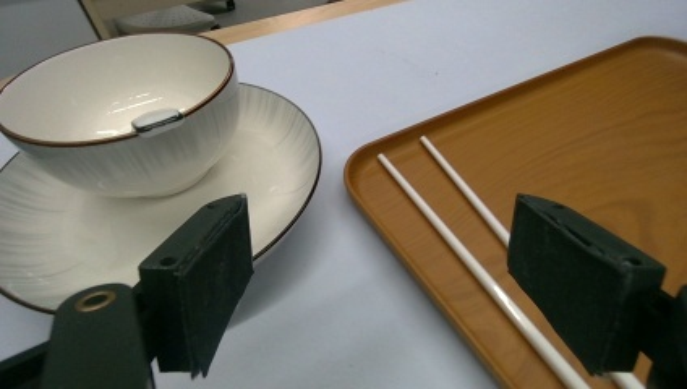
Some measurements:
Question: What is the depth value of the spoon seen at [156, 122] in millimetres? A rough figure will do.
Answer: 125

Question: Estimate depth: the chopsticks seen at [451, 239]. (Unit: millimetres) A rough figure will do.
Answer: 193

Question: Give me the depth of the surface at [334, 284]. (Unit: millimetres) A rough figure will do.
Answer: 182

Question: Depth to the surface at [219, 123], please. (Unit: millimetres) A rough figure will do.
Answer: 178

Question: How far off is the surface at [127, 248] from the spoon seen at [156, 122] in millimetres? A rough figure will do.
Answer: 98

